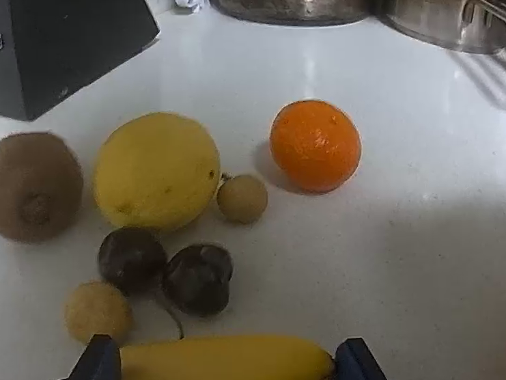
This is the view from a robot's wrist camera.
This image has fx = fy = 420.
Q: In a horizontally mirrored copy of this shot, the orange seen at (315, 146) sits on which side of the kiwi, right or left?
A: left
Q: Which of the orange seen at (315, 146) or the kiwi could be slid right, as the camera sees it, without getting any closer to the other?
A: the orange
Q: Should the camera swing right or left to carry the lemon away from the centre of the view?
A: right
